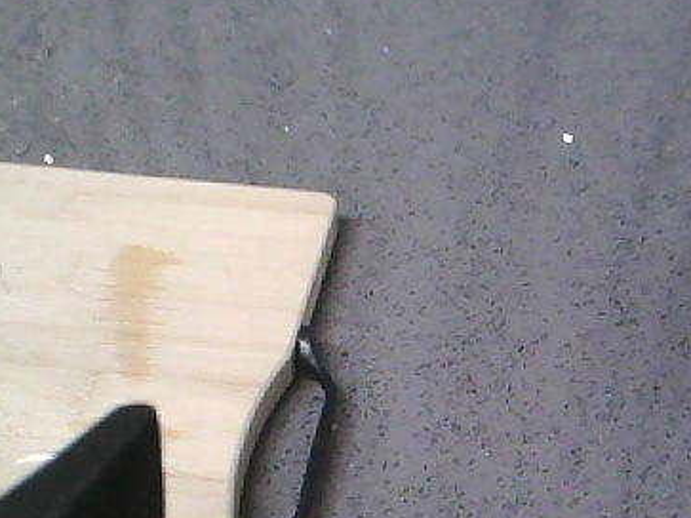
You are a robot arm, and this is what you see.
### What is the projected distance from the fingertips to the black handle seen at (290,469) along the approach direction (inches)? Leave out the unit.
7.3

### Is the black handle seen at (290,469) left or right of the gripper, and by how much (inches)? Leave out the unit. Use signs: + is right.
-2.3

### up/down in my cam frame to face the black handle seen at (290,469)
down

